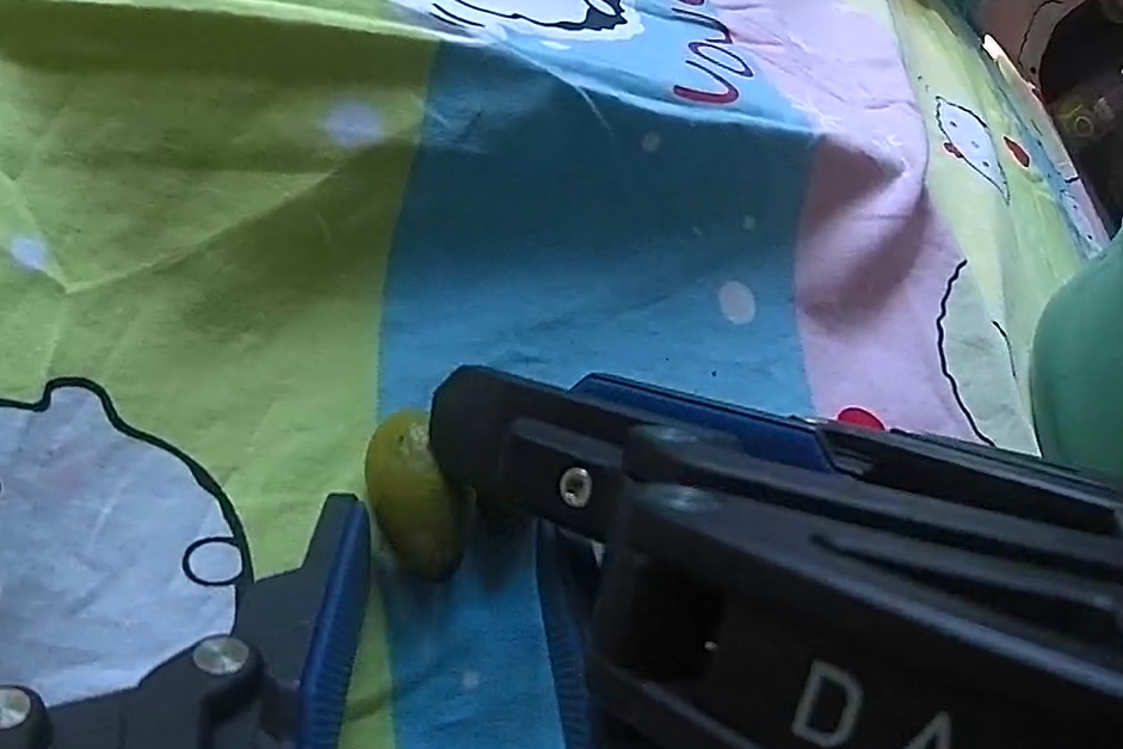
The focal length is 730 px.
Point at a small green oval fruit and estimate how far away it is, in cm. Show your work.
Pixel: (413, 501)
Opposite edges: (382, 422), (447, 577)
Apparent span = sqrt((447 - 382)^2 + (577 - 422)^2) = 168 px
Real span ≈ 2.9 cm
Distance from the camera = focal length * real span / apparent span = 730 * 2.9 / 168 = 12.6 cm
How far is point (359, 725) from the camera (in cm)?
10.9
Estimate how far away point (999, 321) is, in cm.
23.4
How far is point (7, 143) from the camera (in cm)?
10.9
